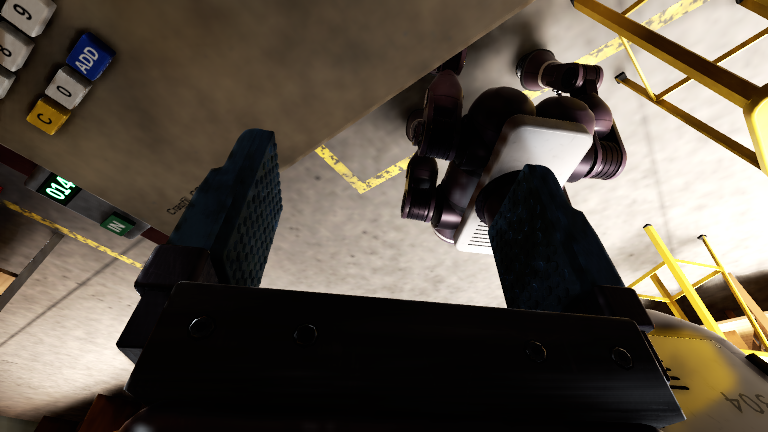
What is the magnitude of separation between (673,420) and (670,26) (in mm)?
1502

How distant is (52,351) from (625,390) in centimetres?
442.2

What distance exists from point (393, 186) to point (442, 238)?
0.625 metres

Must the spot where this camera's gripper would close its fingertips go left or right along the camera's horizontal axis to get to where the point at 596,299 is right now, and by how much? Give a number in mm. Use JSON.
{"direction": "right", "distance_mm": 48}

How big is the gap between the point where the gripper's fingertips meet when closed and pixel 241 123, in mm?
166

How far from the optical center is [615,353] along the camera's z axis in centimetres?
6.7

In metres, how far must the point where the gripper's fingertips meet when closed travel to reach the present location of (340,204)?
1.581

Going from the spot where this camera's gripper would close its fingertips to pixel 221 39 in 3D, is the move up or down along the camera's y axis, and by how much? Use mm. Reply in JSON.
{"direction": "up", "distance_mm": 95}

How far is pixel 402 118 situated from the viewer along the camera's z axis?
1.347m

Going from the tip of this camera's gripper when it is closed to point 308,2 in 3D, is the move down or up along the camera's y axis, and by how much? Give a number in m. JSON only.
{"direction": "up", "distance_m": 0.108}

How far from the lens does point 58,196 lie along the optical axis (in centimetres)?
41.6

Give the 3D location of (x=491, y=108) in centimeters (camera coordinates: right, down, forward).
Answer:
(23.3, -23.3, 74.2)

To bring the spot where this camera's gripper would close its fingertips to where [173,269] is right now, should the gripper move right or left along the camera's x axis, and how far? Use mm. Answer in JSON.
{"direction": "left", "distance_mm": 48}

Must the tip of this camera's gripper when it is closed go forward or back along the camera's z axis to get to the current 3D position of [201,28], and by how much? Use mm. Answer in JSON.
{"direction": "forward", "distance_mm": 69}

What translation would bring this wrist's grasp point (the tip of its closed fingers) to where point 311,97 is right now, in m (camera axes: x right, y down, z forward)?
(-0.053, -0.069, 0.100)

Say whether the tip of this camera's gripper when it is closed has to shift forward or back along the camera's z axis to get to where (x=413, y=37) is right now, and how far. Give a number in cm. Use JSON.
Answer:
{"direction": "forward", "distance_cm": 7.2}

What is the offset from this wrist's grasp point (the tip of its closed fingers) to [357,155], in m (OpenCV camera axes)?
(-0.119, -0.251, 1.348)

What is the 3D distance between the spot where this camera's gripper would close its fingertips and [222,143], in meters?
0.185

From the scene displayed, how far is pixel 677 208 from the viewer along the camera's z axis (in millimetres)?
1697

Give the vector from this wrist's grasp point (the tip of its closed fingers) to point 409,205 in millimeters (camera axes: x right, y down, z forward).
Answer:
(66, -18, 809)
